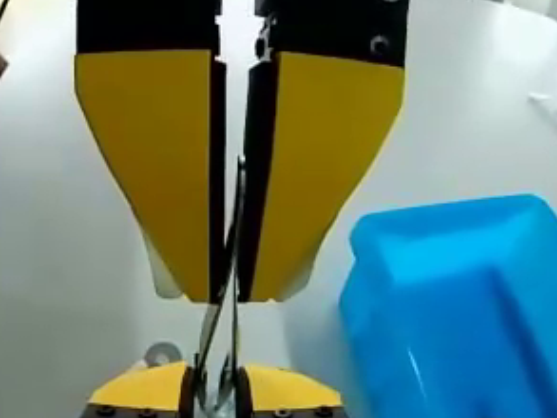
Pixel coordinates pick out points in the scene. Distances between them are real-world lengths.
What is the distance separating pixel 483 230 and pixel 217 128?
16.7 cm

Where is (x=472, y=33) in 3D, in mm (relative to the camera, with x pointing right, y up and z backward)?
(310, 262, -530)

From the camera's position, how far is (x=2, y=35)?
2.015 metres

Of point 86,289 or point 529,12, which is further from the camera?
point 529,12

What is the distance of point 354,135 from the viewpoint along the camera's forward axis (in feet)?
0.201

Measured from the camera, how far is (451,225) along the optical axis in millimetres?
170

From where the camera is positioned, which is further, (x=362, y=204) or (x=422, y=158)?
(x=422, y=158)

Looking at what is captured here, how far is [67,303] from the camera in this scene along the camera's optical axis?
16.7 cm

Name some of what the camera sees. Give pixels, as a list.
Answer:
- tweezers [219, 337]

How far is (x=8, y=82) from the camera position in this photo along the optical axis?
0.296 meters

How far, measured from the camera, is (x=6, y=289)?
0.164 m

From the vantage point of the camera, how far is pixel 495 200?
6.93 inches

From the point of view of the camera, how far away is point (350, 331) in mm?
172

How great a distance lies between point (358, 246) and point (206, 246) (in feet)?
0.308

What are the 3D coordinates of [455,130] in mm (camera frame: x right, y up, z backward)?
(153, 64, -316)

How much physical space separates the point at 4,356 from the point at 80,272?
58 mm

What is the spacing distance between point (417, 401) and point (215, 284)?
0.293 ft

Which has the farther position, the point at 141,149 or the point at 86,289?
the point at 86,289
